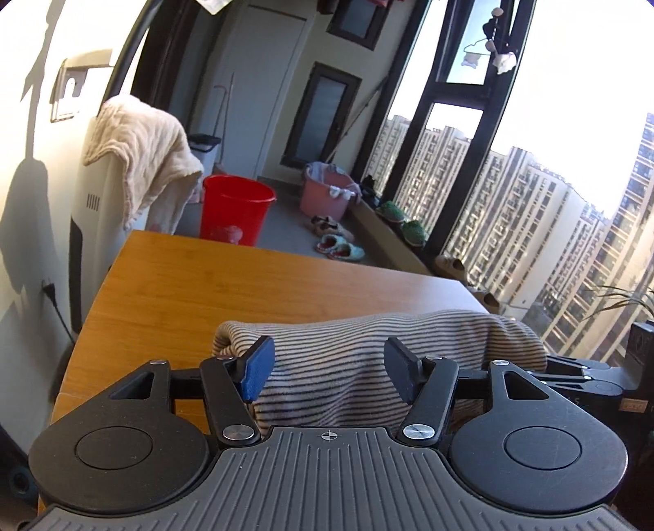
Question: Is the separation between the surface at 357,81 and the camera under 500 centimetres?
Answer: yes

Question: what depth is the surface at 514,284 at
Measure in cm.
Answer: 118.1 centimetres

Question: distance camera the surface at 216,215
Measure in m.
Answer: 1.200 metres

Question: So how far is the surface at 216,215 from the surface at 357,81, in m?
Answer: 1.873 metres

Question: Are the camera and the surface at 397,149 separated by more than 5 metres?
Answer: no

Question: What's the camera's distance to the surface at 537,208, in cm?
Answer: 109.0 centimetres

